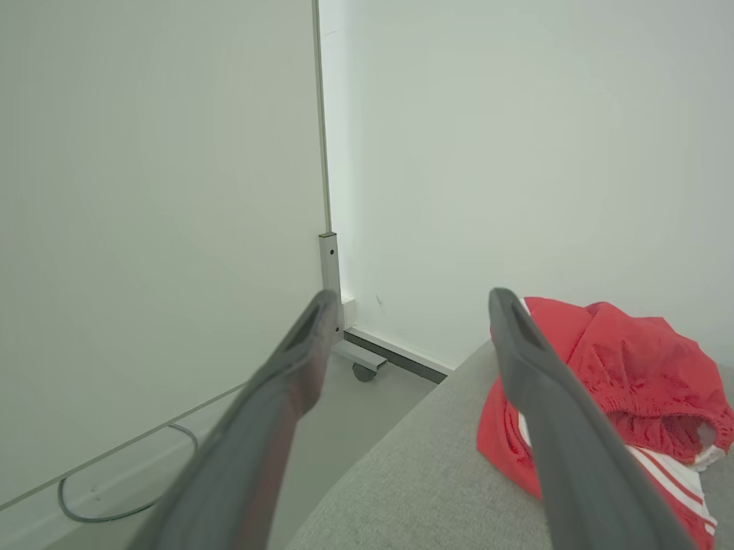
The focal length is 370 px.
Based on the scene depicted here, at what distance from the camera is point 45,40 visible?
0.511 meters

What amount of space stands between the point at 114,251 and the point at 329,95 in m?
0.637

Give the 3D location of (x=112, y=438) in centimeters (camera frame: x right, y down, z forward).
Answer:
(-44.2, 28.4, 66.5)

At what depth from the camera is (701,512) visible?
0.684ft

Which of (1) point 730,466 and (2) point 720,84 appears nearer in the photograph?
(1) point 730,466

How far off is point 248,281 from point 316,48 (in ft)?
1.727

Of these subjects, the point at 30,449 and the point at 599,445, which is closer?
the point at 599,445

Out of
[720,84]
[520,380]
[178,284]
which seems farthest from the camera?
[178,284]

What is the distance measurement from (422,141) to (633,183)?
1.418 ft

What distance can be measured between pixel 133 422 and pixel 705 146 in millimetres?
1047

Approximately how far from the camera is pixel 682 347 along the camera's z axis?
0.299 metres

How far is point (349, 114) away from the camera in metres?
0.957

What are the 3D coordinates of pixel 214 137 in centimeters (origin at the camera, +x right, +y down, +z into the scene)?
(-27.2, -24.8, 70.6)

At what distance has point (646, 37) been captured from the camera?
0.522 metres

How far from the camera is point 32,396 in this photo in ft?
1.874

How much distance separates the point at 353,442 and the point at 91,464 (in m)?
0.463

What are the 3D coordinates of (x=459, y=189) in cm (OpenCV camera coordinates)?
(20.2, -18.4, 79.2)

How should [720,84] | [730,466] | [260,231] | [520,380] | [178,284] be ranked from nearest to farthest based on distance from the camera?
[520,380]
[730,466]
[720,84]
[178,284]
[260,231]

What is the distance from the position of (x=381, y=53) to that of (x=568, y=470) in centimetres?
95.5

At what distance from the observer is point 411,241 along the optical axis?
2.987 ft

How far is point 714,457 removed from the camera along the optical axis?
0.247 m

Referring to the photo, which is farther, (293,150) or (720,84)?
(293,150)

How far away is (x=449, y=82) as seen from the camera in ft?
2.479
